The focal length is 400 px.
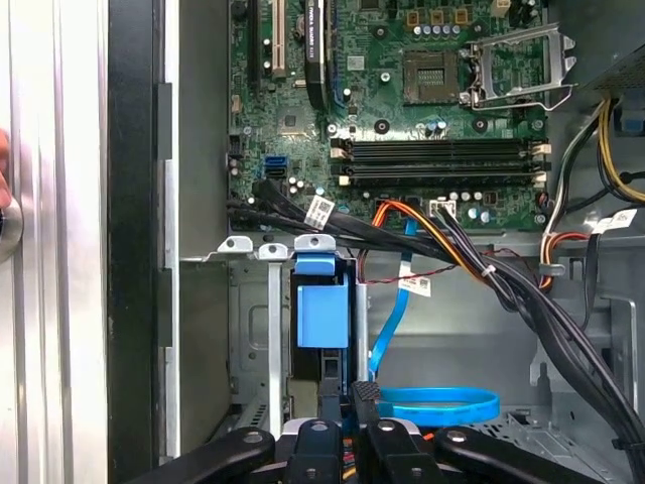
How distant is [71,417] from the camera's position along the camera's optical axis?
0.343 metres

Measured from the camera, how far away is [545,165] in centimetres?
28.8

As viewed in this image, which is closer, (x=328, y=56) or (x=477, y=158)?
(x=328, y=56)

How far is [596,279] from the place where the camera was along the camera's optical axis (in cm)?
24.6

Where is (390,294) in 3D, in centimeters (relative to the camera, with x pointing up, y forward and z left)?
(-3.9, 32.4, -5.7)

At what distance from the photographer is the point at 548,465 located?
0.314 feet

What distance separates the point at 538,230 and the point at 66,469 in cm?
44.2

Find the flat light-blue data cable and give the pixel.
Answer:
(433, 406)

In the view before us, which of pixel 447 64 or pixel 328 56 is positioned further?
pixel 447 64

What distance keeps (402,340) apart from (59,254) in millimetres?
302

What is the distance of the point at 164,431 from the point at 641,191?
36.6 centimetres

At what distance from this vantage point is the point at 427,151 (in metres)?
0.300

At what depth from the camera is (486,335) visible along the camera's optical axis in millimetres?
322

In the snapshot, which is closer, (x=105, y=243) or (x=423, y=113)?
(x=423, y=113)

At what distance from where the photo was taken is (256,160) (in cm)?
31.6

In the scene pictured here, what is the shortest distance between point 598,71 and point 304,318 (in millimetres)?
249

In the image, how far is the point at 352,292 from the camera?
0.181 meters

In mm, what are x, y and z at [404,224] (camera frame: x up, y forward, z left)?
(16, 298, -63)
